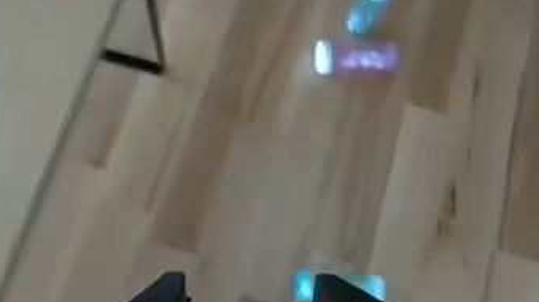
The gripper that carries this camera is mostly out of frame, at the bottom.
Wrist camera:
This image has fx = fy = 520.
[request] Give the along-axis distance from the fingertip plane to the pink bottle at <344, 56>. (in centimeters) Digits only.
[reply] 36.4
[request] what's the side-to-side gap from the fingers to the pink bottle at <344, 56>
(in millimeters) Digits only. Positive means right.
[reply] 102
